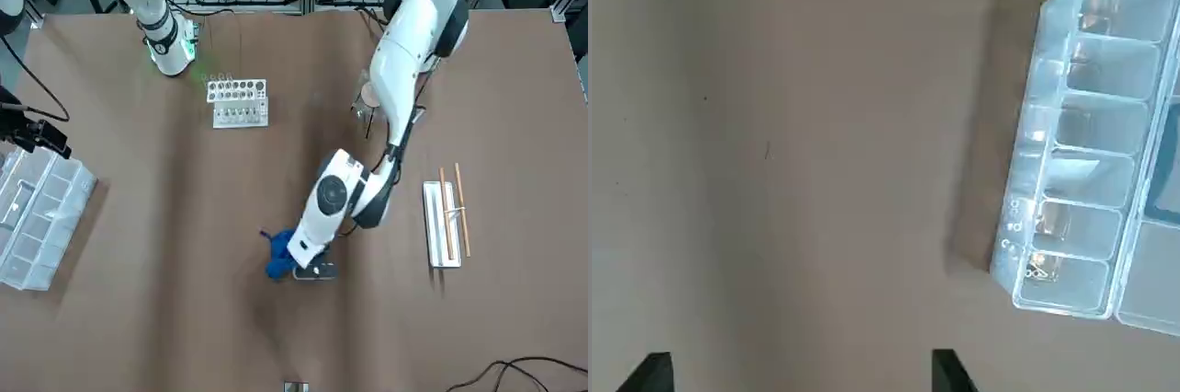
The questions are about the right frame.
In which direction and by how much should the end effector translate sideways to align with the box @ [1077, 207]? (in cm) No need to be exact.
Roughly 29 cm right for the box @ [1077, 207].
